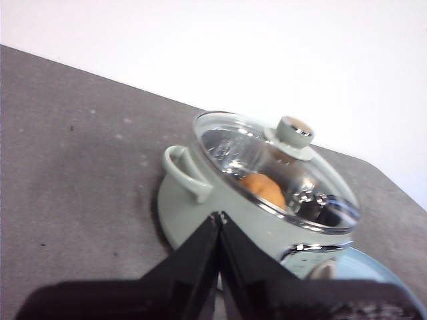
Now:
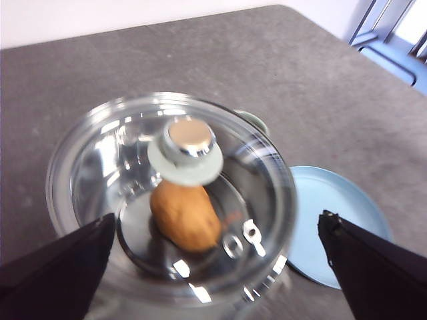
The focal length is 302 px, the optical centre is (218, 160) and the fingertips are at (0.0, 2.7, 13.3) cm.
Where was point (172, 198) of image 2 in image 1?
[258, 181]
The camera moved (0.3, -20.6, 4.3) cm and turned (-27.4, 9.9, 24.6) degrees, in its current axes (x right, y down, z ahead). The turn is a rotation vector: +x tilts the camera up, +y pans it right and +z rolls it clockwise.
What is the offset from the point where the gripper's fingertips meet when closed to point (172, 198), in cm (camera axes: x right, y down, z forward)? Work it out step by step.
Match in image 1: (258, 181)
Lens distortion: small
Corrected for the turn = (258, 181) rotated by (27.4, -9.9, -24.6) degrees = (180, 25)
Parallax in y = 25 - 198 = -173 px
Pixels from centre = 25 - 160 = -135 px
Depth = (focal length * move down - pixels from centre * move ahead) / parallax = (302 * (-20.6) - (-135) * 4.3) / (-173) = (-6221.2 - (-580.5)) / (-173) = -5640.7 / (-173) = 32.6 cm
Right of the camera = (x - centre x) * depth / focal length = (172 - 218) * 32.6 / 302 = -5.0 cm
Down from the camera = (y - centre y) * depth / focal length = (198 - 160) * 32.6 / 302 = 4.1 cm
From the fingertips = (right, down, depth) - fingertips = (-5.0, 4.1, 32.6) - (0.0, 2.7, 13.3) = (-5.0, 1.4, 19.3) cm
Between the fingers? no
